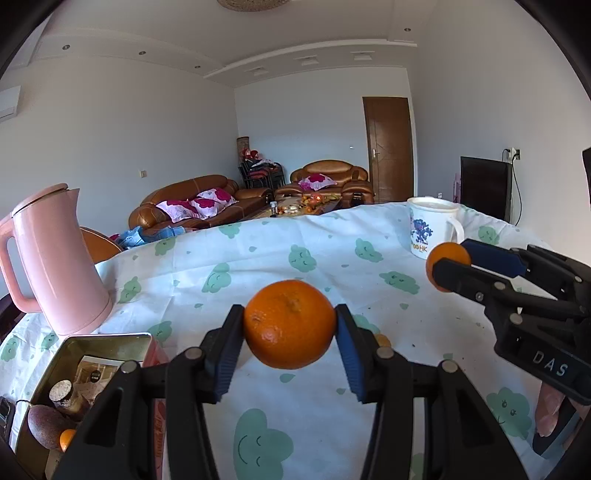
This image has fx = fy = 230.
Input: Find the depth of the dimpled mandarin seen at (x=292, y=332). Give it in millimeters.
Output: about 93 mm
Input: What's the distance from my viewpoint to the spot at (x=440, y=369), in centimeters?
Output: about 6.1 cm
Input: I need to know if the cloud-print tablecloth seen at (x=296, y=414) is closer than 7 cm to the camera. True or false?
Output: false
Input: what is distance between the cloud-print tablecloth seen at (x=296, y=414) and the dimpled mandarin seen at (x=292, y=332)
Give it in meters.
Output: about 0.105 m
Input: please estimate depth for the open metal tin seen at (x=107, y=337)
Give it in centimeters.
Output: about 17.0 cm
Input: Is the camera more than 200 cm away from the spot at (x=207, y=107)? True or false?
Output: true
